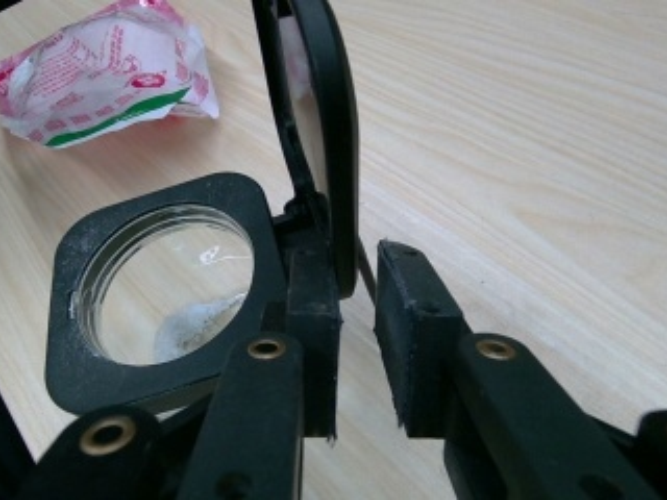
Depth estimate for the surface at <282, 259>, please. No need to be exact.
Approx. 122 millimeters.

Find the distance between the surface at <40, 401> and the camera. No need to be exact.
Approx. 205 millimeters.

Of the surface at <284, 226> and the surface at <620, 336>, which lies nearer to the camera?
The surface at <284, 226>.

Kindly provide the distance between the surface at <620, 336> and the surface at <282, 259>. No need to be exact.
Approx. 158 millimeters.

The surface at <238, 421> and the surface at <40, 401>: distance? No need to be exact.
Approx. 201 millimeters.

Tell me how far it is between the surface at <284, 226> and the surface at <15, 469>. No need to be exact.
Approx. 298 millimeters.

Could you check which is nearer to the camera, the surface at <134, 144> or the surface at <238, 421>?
The surface at <238, 421>.

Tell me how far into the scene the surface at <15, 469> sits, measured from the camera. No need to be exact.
Approx. 292 millimeters.

